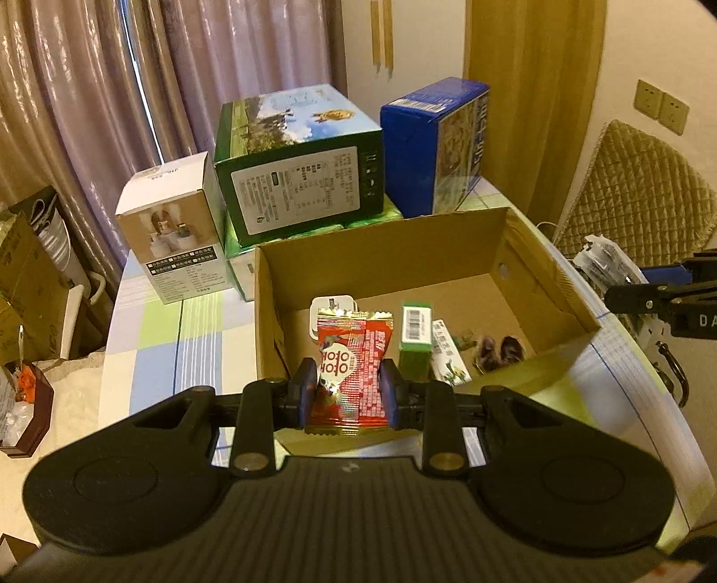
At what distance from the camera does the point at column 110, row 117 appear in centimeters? 96.7 cm
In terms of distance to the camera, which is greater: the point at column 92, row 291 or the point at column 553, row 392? the point at column 92, row 291
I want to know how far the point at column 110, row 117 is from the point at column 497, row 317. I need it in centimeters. 147.6 cm
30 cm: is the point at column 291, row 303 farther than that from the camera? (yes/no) yes
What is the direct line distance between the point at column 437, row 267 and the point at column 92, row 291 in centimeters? 165.2 cm
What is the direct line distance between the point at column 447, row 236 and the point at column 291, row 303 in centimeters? 23.2 cm
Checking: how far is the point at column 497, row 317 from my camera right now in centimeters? 45.1 cm
